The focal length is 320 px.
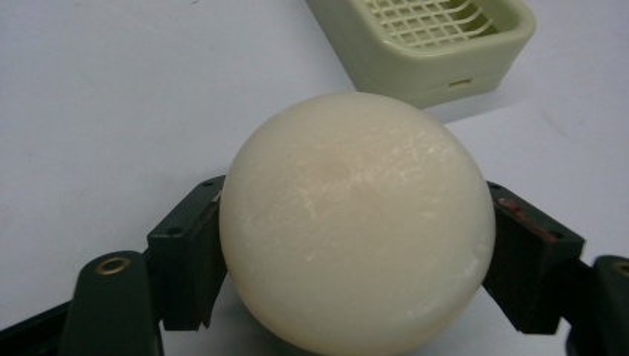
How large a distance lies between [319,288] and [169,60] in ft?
0.491

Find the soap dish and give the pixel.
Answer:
[436, 45]

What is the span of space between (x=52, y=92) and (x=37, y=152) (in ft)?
0.108

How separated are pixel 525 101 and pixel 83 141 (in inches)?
8.52

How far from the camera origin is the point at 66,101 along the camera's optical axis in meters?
0.146

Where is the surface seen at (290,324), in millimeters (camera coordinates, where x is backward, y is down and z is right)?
(-64, 29, -5)

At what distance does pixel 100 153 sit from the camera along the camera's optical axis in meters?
0.135

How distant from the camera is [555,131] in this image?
16.3 centimetres

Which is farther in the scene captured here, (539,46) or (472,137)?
(539,46)

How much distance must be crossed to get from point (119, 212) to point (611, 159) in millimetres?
225

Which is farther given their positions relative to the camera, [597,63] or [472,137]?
[597,63]

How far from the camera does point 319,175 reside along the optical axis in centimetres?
7.1

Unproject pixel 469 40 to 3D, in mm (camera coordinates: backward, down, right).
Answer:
(-140, -60, 68)

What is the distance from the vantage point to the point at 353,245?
0.067m

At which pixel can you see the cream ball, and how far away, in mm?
(356, 223), 68 mm

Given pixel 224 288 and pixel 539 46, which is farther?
pixel 539 46

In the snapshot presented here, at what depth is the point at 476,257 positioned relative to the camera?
67 millimetres

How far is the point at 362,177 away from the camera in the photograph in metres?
0.071

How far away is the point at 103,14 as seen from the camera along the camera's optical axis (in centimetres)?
17.6
